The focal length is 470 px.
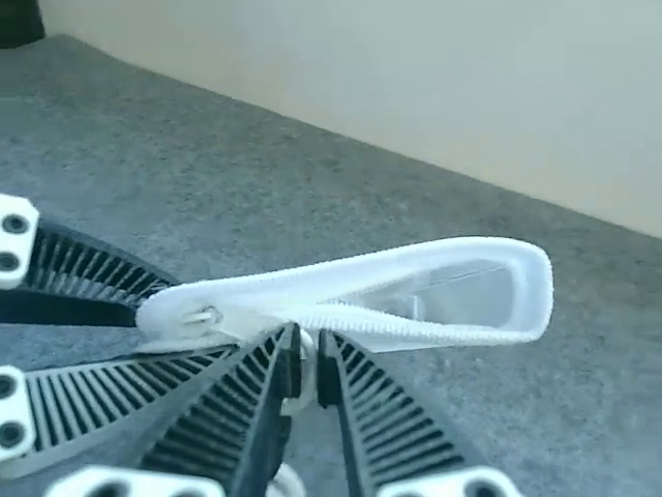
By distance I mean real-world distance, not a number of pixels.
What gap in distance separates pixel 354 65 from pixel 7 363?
40.4cm

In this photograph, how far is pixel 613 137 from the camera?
1.517 feet

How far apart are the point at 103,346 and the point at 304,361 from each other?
8.62 inches

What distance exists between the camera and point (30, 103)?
1.556ft

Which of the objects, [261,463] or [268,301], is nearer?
[261,463]

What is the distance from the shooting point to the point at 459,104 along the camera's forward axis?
0.489m

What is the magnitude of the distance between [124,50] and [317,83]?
0.269 m

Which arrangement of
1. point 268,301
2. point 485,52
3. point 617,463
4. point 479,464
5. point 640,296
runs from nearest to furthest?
point 479,464, point 268,301, point 617,463, point 640,296, point 485,52

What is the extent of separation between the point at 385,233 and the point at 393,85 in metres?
0.186

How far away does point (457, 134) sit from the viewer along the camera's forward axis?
20.03 inches

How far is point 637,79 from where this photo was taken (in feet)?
1.395

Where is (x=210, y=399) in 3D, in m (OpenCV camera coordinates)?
(-0.026, 0.030, 0.093)

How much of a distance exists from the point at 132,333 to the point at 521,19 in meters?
0.417

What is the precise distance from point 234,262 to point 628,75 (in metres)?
0.389

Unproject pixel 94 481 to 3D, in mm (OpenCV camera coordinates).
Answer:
(-36, 34, 67)

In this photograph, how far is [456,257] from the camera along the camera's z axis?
140mm

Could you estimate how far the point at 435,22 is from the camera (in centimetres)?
44.9

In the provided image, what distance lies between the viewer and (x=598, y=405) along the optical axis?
306 mm

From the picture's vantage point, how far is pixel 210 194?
40.8cm

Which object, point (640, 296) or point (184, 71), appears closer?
point (640, 296)

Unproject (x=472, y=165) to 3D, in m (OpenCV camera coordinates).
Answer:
(0.145, -0.094, 0.525)

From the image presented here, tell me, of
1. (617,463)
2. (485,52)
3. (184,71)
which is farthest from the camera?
(184,71)

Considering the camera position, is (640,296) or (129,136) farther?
(129,136)
